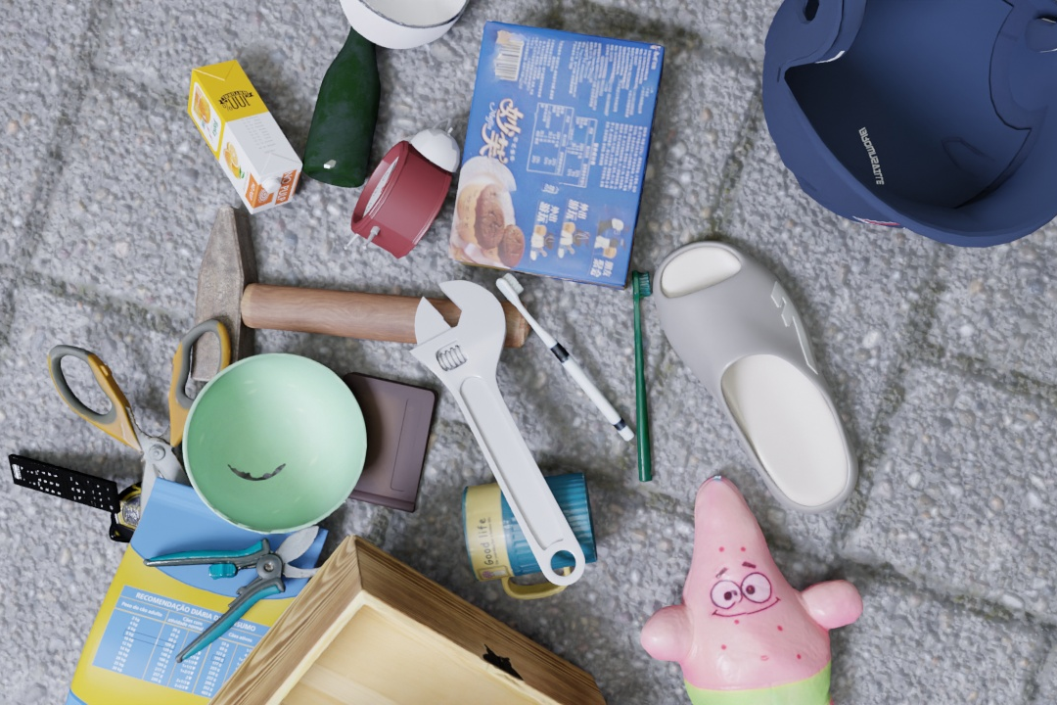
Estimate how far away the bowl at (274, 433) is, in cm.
77.1
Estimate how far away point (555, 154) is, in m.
0.745
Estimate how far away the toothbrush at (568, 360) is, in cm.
79.3
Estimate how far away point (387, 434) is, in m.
0.813
